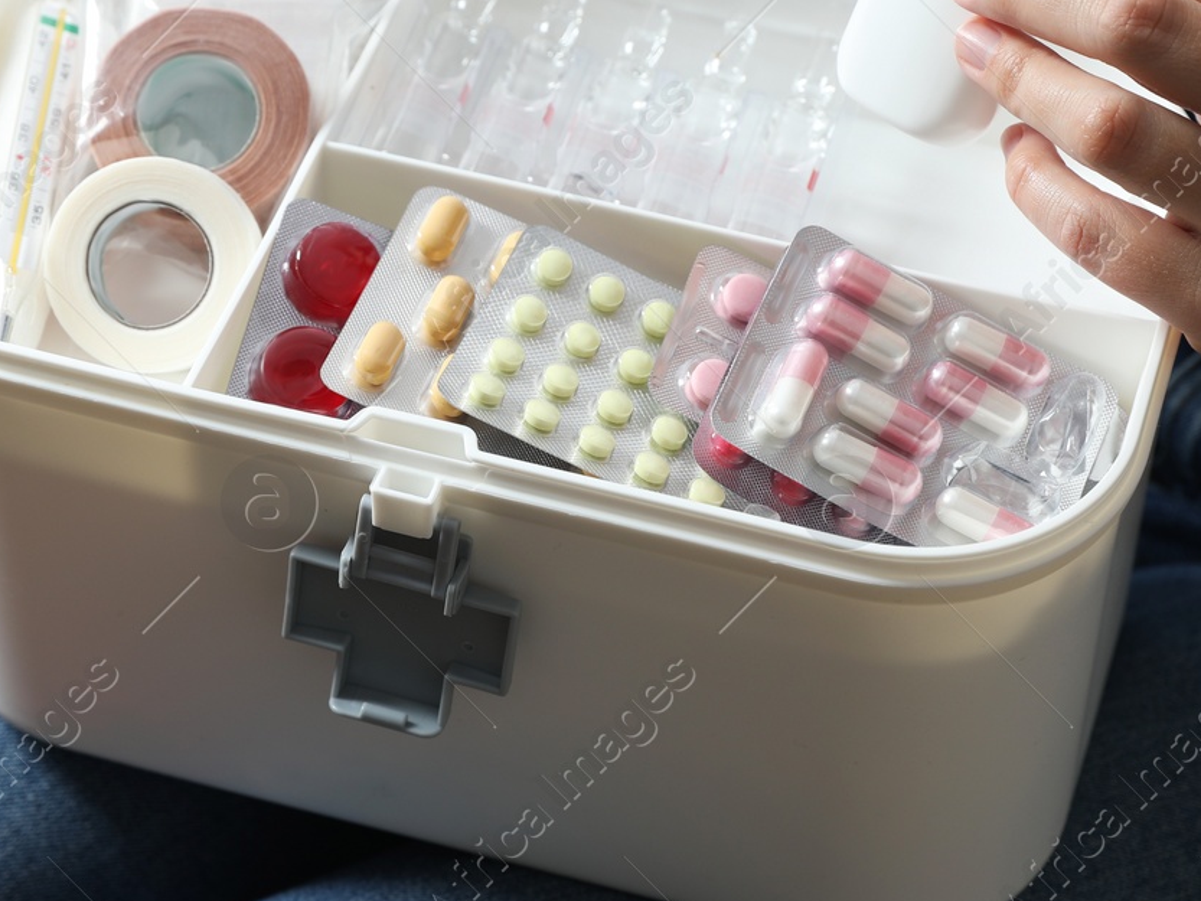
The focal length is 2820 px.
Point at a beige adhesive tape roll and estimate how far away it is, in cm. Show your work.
Location: (149, 261)
Endpoints: (92, 356), (204, 169)
Apparent size = sqrt((204 - 92)^2 + (356 - 169)^2) = 218 px
Real size: about 4.9 cm
Distance = focal length * real size / apparent size = 2820 * 4.9 / 218 = 63.4 cm
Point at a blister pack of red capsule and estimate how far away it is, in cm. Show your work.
Location: (907, 402)
Endpoints: (746, 338), (1092, 476)
Apparent size = sqrt((1092 - 746)^2 + (476 - 338)^2) = 373 px
Real size: about 8.0 cm
Distance = focal length * real size / apparent size = 2820 * 8.0 / 373 = 60.5 cm
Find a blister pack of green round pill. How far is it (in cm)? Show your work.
Location: (575, 362)
Endpoints: (506, 268), (665, 487)
Apparent size = sqrt((665 - 506)^2 + (487 - 268)^2) = 271 px
Real size: about 5.8 cm
Distance = focal length * real size / apparent size = 2820 * 5.8 / 271 = 60.4 cm
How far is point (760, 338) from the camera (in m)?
0.605
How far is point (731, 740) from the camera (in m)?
0.583
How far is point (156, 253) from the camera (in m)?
0.646
